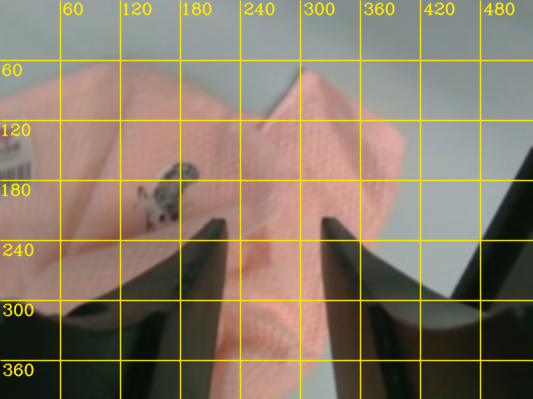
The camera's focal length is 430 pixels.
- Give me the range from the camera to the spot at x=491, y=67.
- 10.3 inches
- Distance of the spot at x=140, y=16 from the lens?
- 9.7 inches
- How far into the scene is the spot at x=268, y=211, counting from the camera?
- 10.4 inches
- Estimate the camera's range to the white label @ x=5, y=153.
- 9.8 inches
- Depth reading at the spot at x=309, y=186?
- 10.4 inches
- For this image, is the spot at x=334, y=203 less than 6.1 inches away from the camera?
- No
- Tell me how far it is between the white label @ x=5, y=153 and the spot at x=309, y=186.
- 7.2 inches
